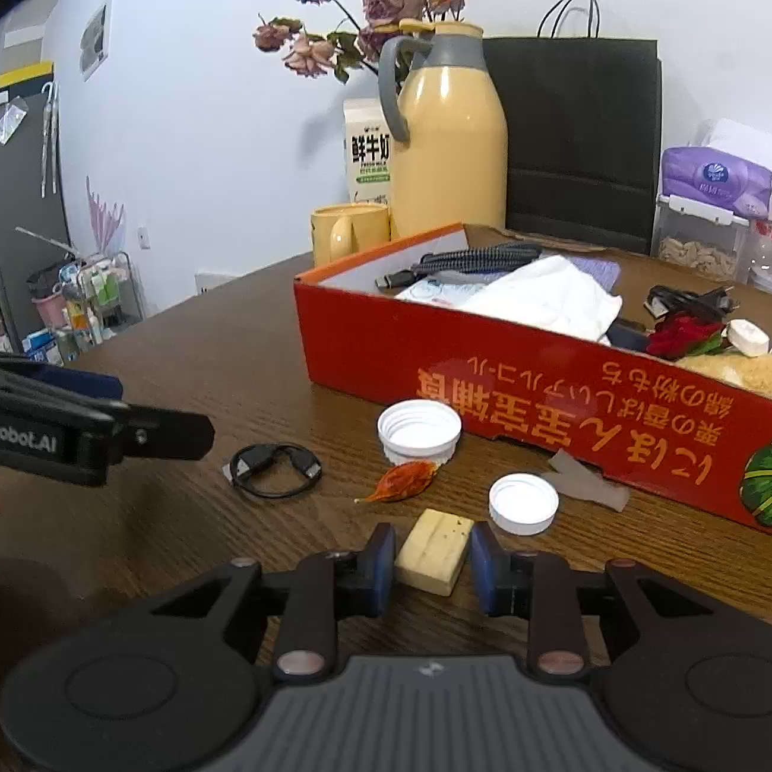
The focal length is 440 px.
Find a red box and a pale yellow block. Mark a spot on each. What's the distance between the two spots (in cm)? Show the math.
Red box: pixel (714, 446), depth ≈ 16.5 cm
Pale yellow block: pixel (430, 559), depth ≈ 14.7 cm
Difference in the image plane ≈ 12.9 cm
Depth difference = 16.5 - 14.7 = 1.8 cm
Distance = sqrt(difference in the image plane^2 + depth difference^2) = sqrt(12.9^2 + 1.8^2) = 13.0 cm
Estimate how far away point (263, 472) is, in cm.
21.4
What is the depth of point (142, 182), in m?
1.115
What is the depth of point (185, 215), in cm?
107.2
